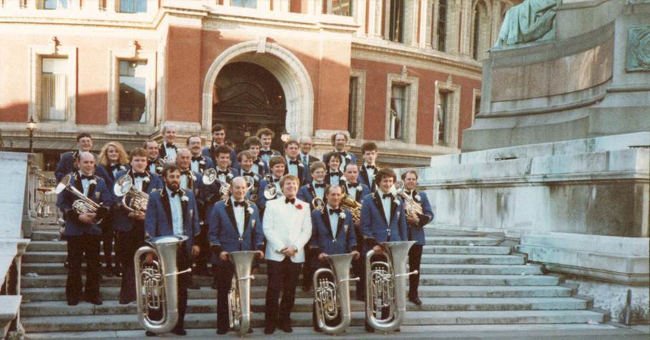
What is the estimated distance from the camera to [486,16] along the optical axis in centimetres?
3978

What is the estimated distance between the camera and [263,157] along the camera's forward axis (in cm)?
1148

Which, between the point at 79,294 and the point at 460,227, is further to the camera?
the point at 460,227

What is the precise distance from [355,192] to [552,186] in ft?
10.6

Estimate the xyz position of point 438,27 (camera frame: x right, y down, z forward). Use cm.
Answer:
(635, -798, 3716)

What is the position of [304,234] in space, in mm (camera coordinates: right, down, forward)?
(-268, 827, 8539)

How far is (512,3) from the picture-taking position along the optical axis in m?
40.8

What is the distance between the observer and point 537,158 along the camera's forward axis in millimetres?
10953

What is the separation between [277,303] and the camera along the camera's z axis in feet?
27.7

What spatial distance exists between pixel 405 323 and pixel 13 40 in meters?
26.0

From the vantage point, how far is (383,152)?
34.0 metres

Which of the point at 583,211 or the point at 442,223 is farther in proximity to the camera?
the point at 442,223

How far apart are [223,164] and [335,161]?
180 centimetres

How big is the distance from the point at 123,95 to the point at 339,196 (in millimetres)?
23549

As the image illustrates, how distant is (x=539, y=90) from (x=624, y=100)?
2520mm

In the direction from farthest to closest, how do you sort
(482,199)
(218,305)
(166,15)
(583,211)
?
(166,15)
(482,199)
(583,211)
(218,305)

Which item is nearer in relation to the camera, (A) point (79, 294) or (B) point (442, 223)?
(A) point (79, 294)

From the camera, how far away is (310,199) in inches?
379

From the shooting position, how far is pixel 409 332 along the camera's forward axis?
862 centimetres

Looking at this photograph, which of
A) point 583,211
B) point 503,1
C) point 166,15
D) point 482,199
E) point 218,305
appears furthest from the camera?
point 503,1

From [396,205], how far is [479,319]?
6.68ft

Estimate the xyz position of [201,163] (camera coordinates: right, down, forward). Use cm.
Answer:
(-191, -9, 1027)

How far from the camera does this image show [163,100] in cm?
2783
